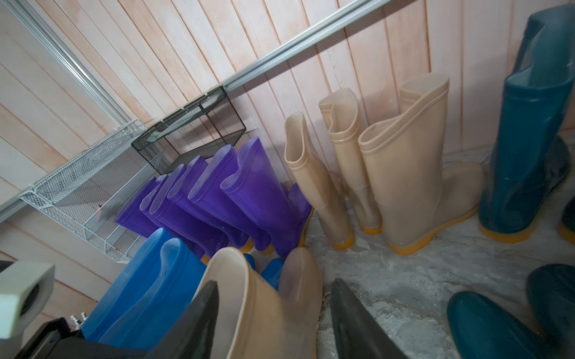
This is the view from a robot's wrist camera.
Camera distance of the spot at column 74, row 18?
593 mm
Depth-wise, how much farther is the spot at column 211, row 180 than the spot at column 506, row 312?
172 mm
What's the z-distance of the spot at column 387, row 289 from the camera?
365 mm
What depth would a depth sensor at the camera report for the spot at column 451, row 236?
376 mm
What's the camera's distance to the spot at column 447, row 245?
367 mm
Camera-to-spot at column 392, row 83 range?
464 mm
